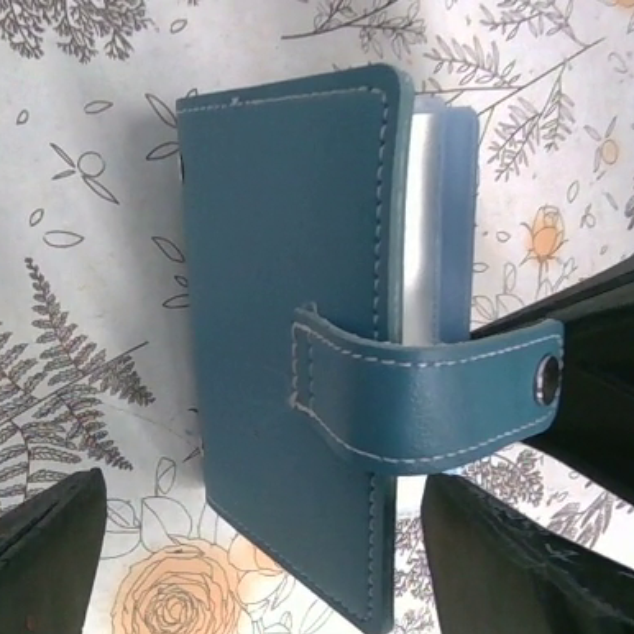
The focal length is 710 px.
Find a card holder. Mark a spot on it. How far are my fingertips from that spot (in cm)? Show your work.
Where the fingertips would meet: pixel (267, 490), depth ≈ 14.9 cm
Card holder: pixel (339, 409), depth ≈ 12.1 cm
Forward = object depth - fingertip depth = 12.1 - 14.9 = -2.8 cm
Right of the fingertips ≈ 1.3 cm
Down from the fingertips ≈ -1.7 cm
Total distance = sqrt(forward^2 + right^2 + down^2) = sqrt((-2.8)^2 + 1.3^2 + (-1.7)^2) = 3.5 cm
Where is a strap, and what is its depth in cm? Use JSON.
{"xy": [416, 409], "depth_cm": 11.3}
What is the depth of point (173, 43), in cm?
19.0
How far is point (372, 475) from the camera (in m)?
0.13
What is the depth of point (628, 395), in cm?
13.9
